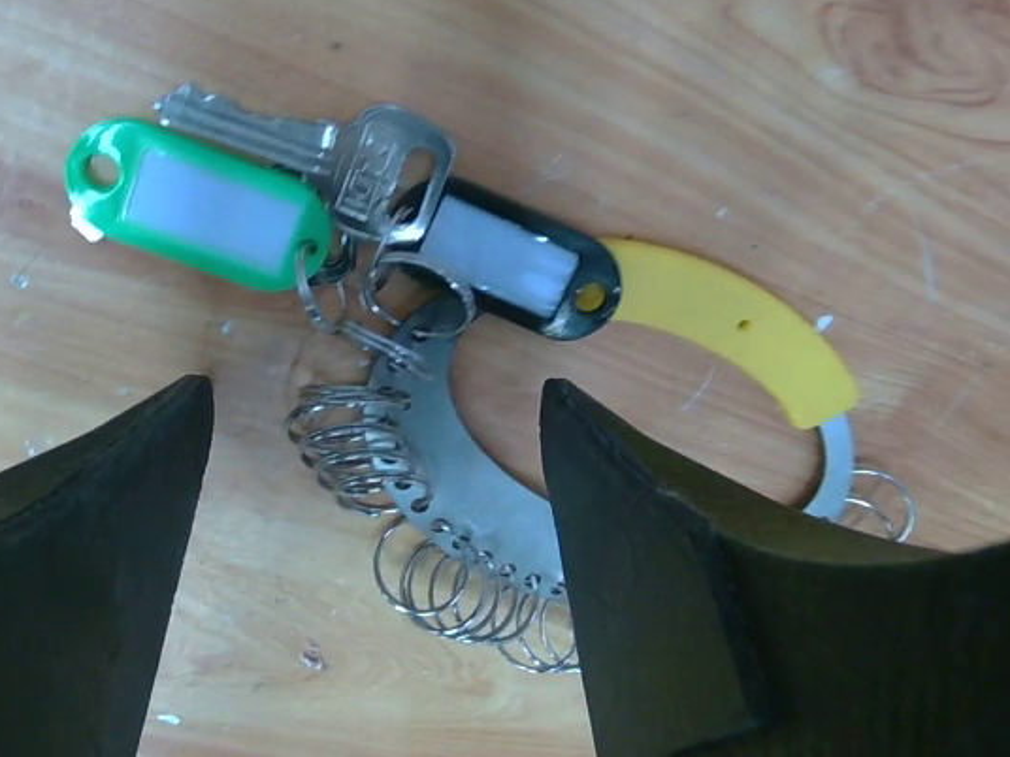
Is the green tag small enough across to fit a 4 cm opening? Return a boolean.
true
